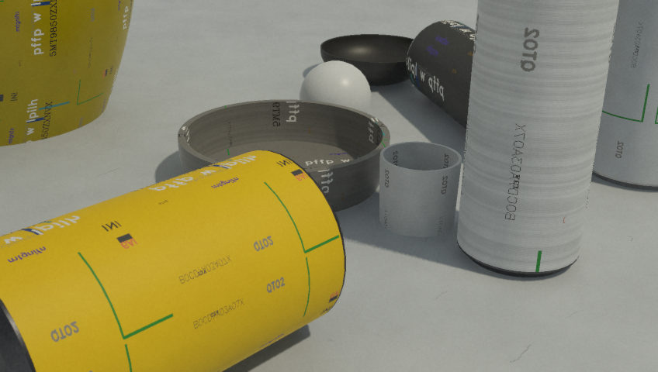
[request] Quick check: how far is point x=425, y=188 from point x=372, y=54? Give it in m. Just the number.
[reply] 0.288
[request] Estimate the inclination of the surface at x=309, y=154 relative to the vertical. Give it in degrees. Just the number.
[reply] 90
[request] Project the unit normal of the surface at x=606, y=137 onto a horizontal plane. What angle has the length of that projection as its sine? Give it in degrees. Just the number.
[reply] 90
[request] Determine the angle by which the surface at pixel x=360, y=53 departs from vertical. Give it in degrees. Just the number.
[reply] 45
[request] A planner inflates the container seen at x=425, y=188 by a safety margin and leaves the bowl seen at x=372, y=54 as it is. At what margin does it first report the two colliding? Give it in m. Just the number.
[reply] 0.177
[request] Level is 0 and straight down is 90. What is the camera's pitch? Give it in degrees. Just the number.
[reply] 24
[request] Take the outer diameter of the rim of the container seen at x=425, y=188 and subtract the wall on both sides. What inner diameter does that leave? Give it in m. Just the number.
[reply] 0.035
